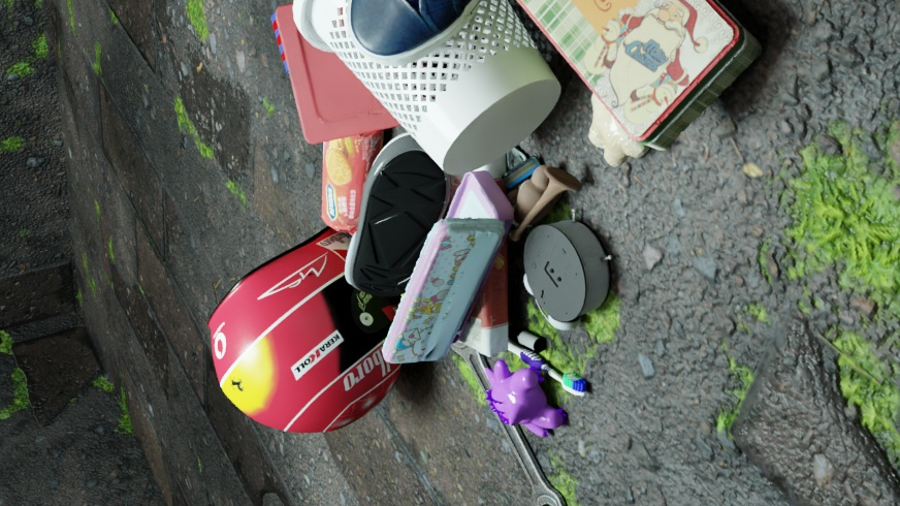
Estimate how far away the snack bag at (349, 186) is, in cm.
121.1
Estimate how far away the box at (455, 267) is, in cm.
96.0
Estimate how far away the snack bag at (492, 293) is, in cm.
101.6
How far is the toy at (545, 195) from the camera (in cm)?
91.5
